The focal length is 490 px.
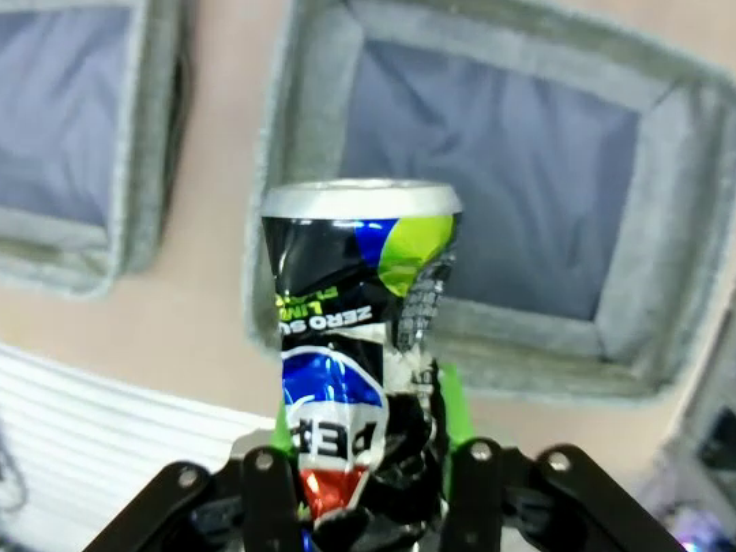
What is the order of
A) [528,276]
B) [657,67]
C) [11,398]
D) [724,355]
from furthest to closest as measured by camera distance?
[724,355]
[11,398]
[528,276]
[657,67]

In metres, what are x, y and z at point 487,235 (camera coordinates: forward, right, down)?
(0.332, 0.081, -0.028)

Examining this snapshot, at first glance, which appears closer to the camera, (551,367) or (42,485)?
(551,367)

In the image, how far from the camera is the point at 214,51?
299 mm

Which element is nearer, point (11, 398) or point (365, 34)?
point (365, 34)

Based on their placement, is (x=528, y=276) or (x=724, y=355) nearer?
(x=528, y=276)

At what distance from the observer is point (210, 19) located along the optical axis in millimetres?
292

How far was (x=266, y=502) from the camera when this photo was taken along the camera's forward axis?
93 millimetres

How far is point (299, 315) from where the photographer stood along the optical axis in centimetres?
10.5

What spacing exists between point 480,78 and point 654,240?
0.568 feet

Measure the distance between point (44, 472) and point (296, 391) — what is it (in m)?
0.702

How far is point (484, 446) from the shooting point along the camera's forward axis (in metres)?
0.105

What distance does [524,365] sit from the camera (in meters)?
0.315

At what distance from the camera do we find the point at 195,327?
35.5cm

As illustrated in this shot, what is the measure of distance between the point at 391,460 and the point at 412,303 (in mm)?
37

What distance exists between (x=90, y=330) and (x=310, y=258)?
332mm

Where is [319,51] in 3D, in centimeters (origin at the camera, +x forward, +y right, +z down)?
(28.7, -2.9, -13.9)

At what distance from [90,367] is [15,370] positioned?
28.6 cm

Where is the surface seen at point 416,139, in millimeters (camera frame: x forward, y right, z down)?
(313, 32, -88)

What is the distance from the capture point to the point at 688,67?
0.239m

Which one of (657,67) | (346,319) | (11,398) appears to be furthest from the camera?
(11,398)

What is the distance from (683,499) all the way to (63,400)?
6.947ft

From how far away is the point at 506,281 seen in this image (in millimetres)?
341
